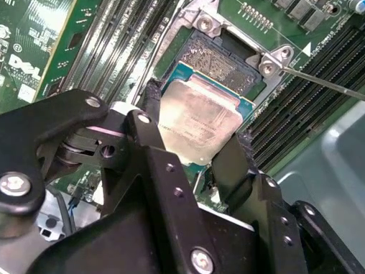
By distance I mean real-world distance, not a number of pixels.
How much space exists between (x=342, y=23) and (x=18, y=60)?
195 millimetres

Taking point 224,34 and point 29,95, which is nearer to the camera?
point 224,34

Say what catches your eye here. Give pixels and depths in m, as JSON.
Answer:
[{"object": "cpu", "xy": [204, 112], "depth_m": 0.141}, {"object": "thin locking lever", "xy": [337, 88], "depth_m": 0.132}]

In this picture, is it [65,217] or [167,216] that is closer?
[167,216]

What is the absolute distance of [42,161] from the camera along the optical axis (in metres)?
0.082

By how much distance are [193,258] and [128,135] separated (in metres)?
0.055

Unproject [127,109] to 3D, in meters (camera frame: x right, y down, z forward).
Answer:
(-0.023, -0.011, 0.119)

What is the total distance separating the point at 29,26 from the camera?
16.4 centimetres

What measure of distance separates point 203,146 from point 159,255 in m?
0.092

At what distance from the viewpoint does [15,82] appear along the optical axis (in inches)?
7.25

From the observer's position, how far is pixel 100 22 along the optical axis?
160 mm

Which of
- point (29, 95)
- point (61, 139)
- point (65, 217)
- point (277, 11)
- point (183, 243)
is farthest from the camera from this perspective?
point (65, 217)

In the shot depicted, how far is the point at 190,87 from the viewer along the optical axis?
0.440ft

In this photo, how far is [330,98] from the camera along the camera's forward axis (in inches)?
7.36

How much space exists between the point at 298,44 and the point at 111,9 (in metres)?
0.109

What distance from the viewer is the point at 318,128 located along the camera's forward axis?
20.1cm

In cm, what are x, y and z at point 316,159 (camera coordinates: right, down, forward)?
(9.3, 1.6, 20.1)

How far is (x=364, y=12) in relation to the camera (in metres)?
0.154
